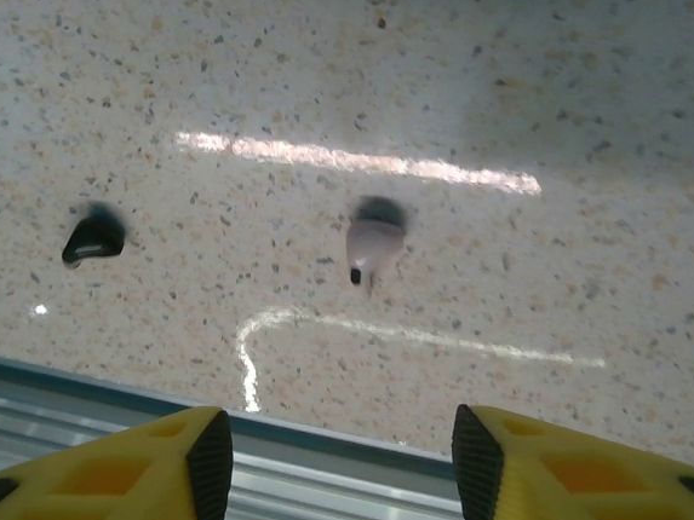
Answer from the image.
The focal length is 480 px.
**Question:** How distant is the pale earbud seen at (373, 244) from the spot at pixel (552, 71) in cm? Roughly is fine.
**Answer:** It's about 6 centimeters.

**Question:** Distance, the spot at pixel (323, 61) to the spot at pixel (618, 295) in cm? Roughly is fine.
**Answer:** That's roughly 10 centimeters.

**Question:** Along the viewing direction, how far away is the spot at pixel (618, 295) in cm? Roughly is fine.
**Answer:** It's about 14 centimeters away.

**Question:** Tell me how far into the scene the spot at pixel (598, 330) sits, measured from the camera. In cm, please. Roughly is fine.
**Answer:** About 15 centimeters.

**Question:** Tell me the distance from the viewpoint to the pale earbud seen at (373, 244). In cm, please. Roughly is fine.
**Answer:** It's roughly 13 centimeters from the lens.

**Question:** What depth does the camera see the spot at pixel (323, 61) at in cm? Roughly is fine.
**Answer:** Roughly 11 centimeters.

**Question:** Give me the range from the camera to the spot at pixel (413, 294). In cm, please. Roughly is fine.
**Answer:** Close to 15 centimeters.

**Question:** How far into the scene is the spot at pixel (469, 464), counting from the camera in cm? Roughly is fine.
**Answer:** That's 8 centimeters.

